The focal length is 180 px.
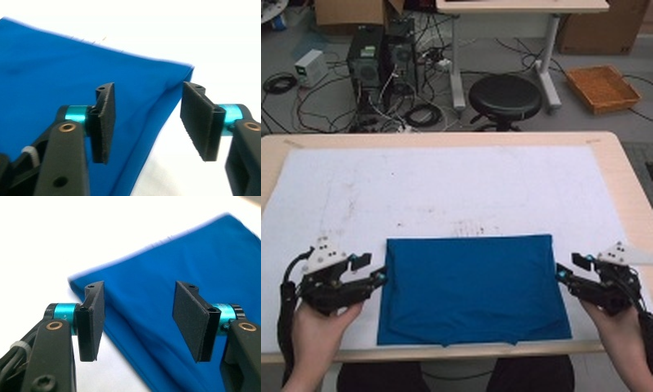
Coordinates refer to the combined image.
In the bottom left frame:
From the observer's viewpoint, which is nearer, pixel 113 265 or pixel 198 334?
pixel 198 334

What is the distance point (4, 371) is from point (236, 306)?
0.098 meters

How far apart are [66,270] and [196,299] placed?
17.5 cm

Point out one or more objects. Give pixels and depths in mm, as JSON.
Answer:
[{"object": "blue cloth", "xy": [204, 273], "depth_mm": 255}]

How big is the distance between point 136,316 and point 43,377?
14.4 cm

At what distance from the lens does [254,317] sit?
0.219m

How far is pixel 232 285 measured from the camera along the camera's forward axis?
250 mm

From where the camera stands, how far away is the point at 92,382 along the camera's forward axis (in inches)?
5.66

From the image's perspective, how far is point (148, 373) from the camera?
158mm

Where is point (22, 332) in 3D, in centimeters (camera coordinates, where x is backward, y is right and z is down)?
(-15.9, -10.0, 3.6)

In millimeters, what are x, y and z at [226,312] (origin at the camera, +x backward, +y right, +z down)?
(-82, 44, 8)

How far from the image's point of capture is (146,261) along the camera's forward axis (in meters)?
0.253

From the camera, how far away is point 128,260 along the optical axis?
9.74 inches

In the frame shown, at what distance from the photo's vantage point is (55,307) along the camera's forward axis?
8.2cm

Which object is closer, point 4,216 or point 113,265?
point 113,265

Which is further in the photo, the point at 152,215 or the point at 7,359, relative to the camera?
the point at 152,215

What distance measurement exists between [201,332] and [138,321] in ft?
0.350

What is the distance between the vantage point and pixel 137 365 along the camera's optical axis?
0.160 m
